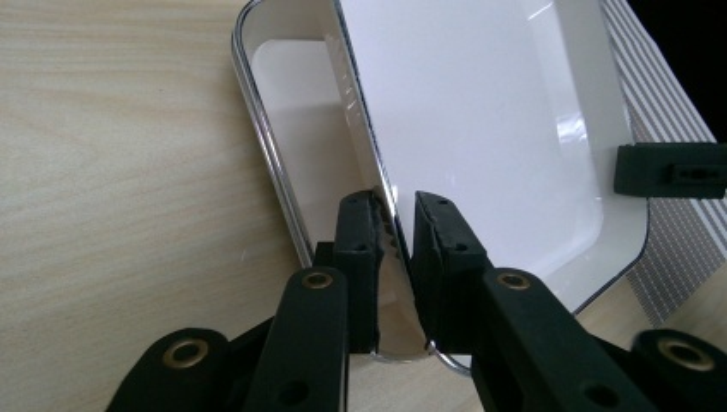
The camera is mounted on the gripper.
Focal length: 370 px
Input: Tell me how far it is between the surface at <57, 285> and the surface at <470, 127>. No need to be exact.
Output: roughly 148 mm
Input: Check if the surface at <30, 296> is closer to camera than the surface at <470, 127>. Write 1 for yes and 0 for no.
Output: 1
Input: hey which is further back, the surface at <456, 88> or the surface at <57, 285>
Output: the surface at <456, 88>
Input: How far does the surface at <256, 313> sit from the surface at <26, 249>? No need to be exact.
Output: roughly 68 mm
Input: Estimate the distance from the camera to the surface at <26, 249>. No need to be exact.
Output: roughly 106 mm
